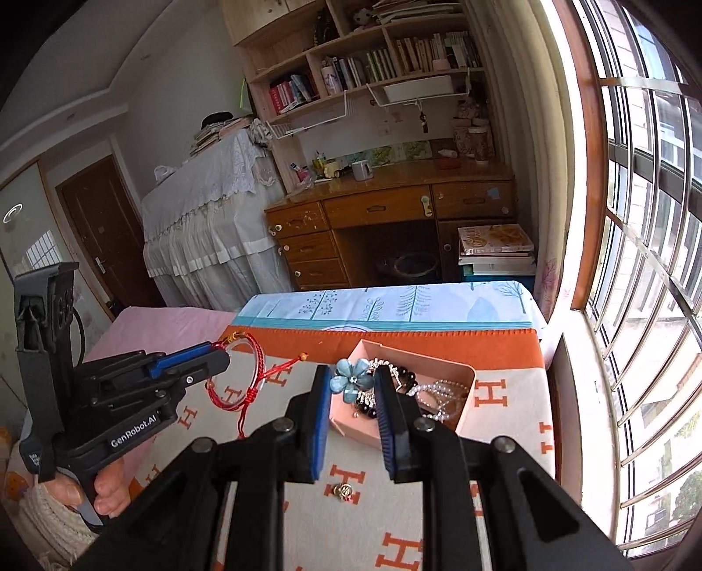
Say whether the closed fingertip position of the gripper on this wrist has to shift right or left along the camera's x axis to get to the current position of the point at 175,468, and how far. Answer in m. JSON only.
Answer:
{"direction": "left", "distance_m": 0.050}

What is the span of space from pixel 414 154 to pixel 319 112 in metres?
0.620

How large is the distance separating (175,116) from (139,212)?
161.4cm

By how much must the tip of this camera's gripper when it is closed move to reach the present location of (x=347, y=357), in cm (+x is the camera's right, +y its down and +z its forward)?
(-0.9, 5.6, 31.5)

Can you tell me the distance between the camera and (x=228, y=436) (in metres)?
0.370

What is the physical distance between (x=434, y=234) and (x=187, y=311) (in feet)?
4.310

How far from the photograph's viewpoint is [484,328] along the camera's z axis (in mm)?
404

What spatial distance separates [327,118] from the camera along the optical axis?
4.270 feet

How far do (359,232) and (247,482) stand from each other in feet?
4.784

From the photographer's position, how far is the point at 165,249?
1.688 metres

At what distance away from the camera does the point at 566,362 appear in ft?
2.095

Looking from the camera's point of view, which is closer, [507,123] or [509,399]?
[509,399]

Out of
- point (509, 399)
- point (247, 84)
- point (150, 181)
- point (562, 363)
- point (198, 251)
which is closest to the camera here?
point (509, 399)

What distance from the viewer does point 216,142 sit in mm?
1287

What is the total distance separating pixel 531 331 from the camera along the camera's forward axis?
14.12 inches

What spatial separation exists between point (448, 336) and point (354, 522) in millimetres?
309

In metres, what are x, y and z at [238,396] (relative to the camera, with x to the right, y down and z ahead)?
(-0.207, 0.171, 0.438)

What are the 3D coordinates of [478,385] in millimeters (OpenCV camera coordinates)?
(174, 114, 328)

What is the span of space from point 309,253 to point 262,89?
104.9 cm

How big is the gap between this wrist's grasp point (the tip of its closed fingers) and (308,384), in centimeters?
31.7

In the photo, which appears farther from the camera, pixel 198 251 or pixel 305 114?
pixel 198 251

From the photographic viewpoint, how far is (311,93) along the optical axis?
1134 millimetres

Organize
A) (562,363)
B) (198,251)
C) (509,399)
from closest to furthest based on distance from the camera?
(509,399)
(562,363)
(198,251)

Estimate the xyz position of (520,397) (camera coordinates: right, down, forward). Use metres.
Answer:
(0.223, 0.126, 0.288)

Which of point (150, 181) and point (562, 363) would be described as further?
point (150, 181)

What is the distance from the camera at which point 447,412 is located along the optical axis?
0.988ft

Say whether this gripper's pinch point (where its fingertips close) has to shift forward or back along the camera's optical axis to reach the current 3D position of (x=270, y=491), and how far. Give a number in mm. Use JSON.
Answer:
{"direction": "back", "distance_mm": 79}
